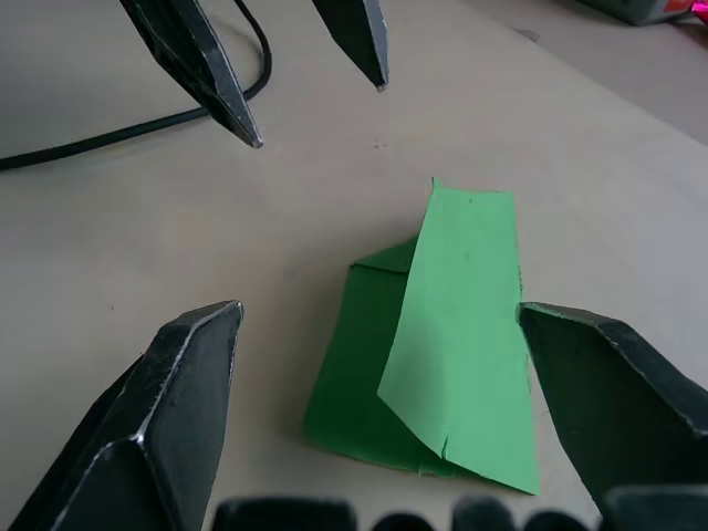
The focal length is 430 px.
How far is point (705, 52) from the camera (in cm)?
31.8
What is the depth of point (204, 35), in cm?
11.4
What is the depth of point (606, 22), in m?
0.35
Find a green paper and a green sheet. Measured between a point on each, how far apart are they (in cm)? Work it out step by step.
Green paper: at (456, 375), depth: about 12.4 cm
Green sheet: at (422, 392), depth: about 11.6 cm
Offset in the image plane: about 1.1 cm
Depth offset = 12.4 - 11.6 = 0.8 cm
Straight-line distance = sqrt(offset in the image plane^2 + depth offset^2) = sqrt(1.1^2 + 0.8^2) = 1.4 cm
